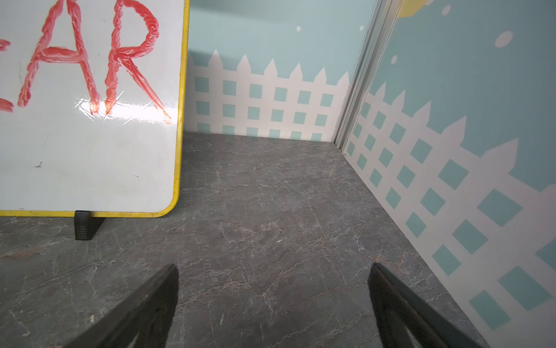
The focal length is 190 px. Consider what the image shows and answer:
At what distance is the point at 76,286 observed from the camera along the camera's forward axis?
18.1cm

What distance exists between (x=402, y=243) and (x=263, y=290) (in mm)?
213

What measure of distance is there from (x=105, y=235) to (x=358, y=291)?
11.60 inches

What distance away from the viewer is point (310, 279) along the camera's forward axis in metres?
0.220

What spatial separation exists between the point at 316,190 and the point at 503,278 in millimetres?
240

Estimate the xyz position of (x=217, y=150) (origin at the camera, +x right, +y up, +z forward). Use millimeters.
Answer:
(-116, 35, 401)

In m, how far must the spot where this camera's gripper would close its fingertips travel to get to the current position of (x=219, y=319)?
0.124

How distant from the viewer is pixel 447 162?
11.21 inches

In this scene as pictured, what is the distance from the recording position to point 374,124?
0.440 metres

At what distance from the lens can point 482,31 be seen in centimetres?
24.6

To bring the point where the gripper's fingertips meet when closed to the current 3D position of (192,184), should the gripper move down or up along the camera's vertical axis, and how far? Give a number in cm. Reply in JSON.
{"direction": "up", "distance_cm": 2.8}

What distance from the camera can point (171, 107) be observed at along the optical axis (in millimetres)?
234

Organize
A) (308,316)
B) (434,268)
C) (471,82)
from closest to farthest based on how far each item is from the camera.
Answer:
(308,316)
(471,82)
(434,268)

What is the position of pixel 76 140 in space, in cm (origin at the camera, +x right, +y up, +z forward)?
(-21.9, 2.9, 21.6)

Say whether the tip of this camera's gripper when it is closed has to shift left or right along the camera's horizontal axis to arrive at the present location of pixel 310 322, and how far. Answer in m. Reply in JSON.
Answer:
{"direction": "right", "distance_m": 0.035}

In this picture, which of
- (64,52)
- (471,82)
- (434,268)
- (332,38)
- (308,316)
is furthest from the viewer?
(332,38)

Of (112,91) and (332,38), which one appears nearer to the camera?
(112,91)

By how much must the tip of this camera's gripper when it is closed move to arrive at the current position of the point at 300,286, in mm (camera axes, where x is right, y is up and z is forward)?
(29, -69, 117)

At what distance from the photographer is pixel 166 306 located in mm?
80

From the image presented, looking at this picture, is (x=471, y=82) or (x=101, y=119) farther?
(x=471, y=82)

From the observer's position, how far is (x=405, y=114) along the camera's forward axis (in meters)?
0.359

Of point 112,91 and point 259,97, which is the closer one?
point 112,91

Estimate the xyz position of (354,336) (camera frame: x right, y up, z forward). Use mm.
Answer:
(76, -148, 184)

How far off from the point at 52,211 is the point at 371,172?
525mm

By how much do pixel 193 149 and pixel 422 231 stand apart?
0.434 meters

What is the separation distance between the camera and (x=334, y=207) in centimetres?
32.1
